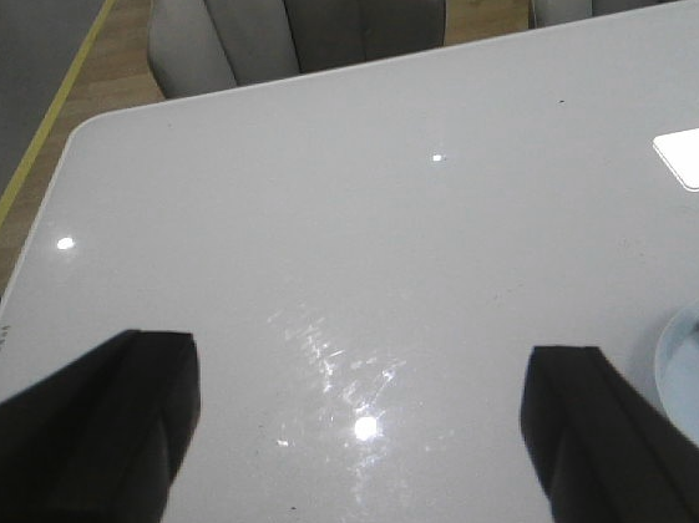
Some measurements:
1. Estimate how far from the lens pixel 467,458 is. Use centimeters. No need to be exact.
The depth is 43cm.
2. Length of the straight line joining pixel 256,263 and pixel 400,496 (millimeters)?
Estimated: 271mm.
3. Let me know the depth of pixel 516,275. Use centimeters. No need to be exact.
Its depth is about 54cm.
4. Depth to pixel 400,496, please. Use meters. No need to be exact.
Roughly 0.42m.
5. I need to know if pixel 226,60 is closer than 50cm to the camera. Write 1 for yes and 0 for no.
0
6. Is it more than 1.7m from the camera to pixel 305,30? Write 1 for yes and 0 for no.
0
